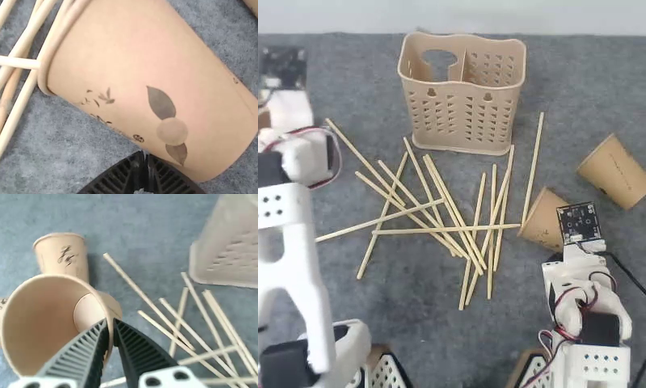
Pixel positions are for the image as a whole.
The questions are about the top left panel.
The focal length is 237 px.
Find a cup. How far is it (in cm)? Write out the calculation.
Location: (151, 91)
Opposite edges: (62, 20), (256, 133)
Size in pixels = sqrt((256 - 62)^2 + (133 - 20)^2) = 225 px
Actual size: about 9.7 cm
Distance = focal length * actual size / size in pixels = 237 * 9.7 / 225 = 10.2 cm
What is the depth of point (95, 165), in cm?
14.3
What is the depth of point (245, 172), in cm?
15.4
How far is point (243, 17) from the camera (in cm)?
17.6
